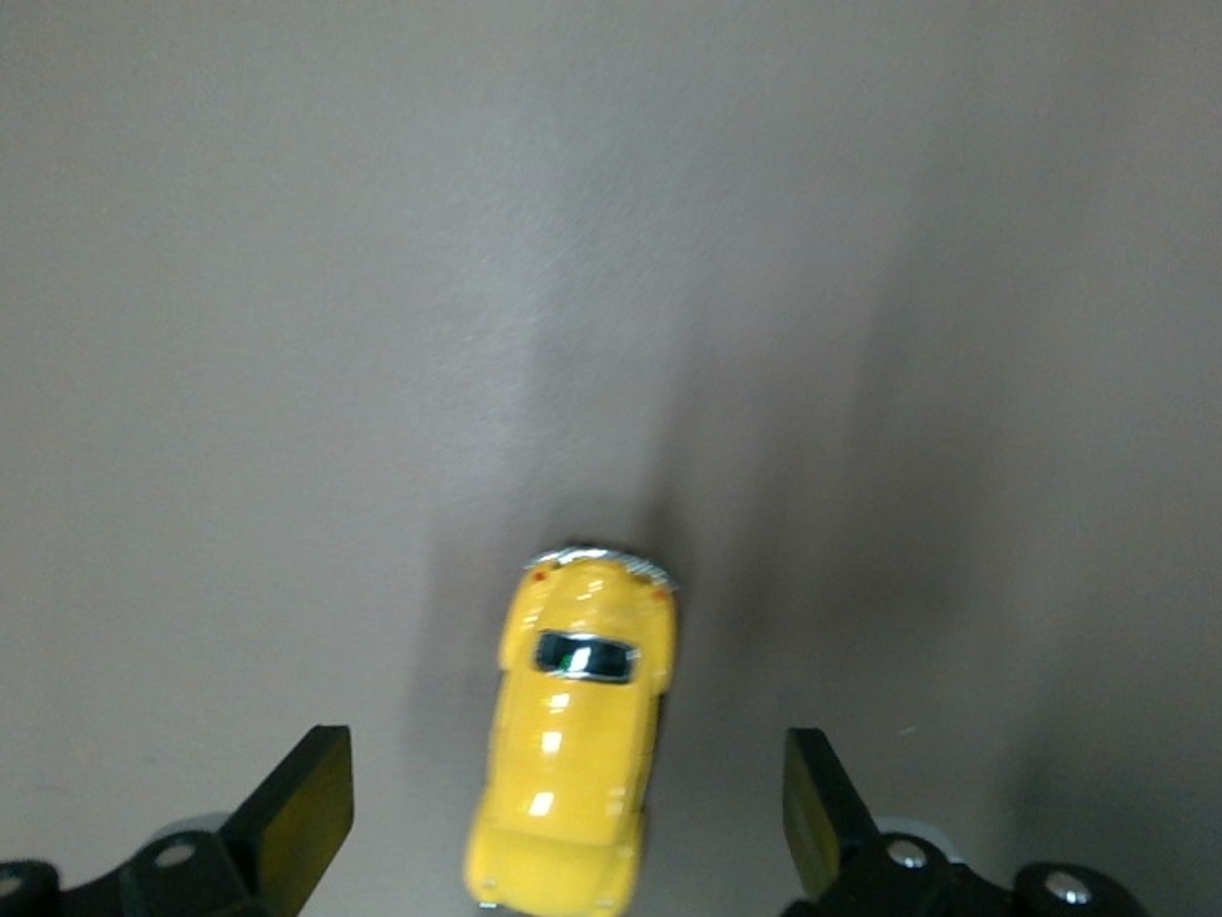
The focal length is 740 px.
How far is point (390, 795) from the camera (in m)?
0.223
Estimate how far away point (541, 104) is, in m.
0.201
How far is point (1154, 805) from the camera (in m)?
0.215
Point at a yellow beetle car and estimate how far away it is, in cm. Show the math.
Position in the image: (587, 640)
Endpoints: (495, 720), (652, 745)
Span in the image = √((652 - 495)² + (745 - 720)²) = 159 px
Actual span ≈ 4.2 cm
Depth = focal length · actual span / span in the image = 740 · 4.2 / 159 = 19.5 cm
